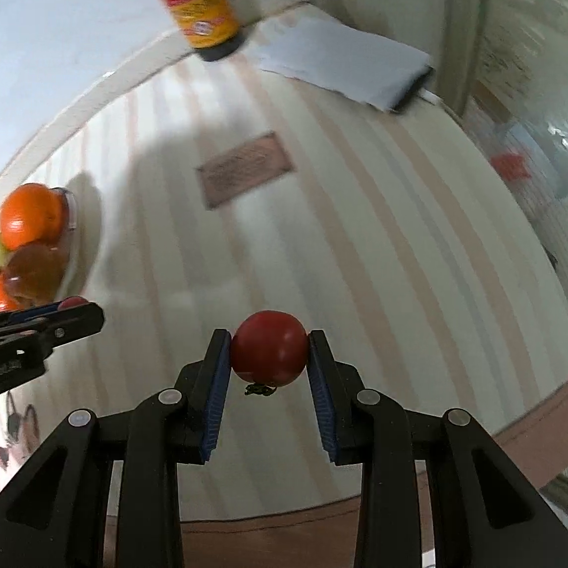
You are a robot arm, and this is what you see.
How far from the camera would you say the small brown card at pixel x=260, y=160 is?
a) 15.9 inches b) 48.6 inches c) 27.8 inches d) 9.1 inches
d
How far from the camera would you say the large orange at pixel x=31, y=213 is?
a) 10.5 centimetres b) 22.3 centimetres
b
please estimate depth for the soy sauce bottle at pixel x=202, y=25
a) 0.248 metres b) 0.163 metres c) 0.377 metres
a
